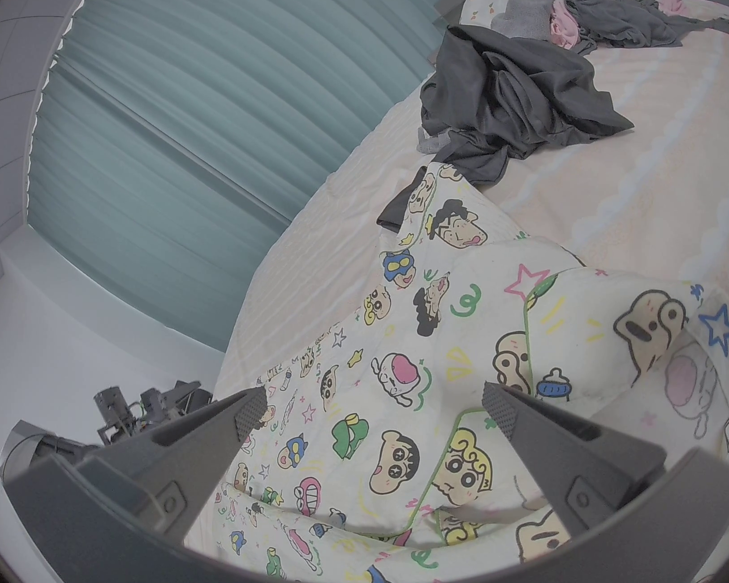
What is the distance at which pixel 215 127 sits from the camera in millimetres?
998

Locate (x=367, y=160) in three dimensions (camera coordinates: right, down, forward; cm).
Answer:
(0.8, -40.5, 65.5)

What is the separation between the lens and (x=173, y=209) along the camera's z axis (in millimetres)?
1247

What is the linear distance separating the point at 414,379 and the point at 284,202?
1.46 meters

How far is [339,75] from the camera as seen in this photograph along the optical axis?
940mm

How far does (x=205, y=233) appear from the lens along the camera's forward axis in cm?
140.7

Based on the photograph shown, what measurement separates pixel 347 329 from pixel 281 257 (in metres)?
0.75

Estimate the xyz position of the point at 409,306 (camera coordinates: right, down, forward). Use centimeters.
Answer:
(4.2, 1.4, 21.3)

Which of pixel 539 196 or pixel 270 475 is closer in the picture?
pixel 539 196

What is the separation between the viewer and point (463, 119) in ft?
0.66

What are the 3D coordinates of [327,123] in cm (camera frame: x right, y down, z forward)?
(-21.2, -93.8, 110.4)

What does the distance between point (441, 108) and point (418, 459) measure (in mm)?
366

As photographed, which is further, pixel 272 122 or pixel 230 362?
pixel 272 122

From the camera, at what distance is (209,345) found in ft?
6.91

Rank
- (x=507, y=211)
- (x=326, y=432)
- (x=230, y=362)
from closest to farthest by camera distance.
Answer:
(x=507, y=211)
(x=326, y=432)
(x=230, y=362)

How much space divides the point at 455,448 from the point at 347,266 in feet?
1.02

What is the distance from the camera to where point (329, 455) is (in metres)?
0.20

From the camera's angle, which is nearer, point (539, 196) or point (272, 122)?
point (539, 196)

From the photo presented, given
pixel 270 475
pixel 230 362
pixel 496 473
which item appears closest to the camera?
pixel 496 473

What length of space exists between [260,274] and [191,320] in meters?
1.35

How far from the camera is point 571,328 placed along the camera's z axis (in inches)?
3.65

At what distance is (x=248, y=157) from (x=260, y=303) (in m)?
0.95

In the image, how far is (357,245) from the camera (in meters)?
0.40
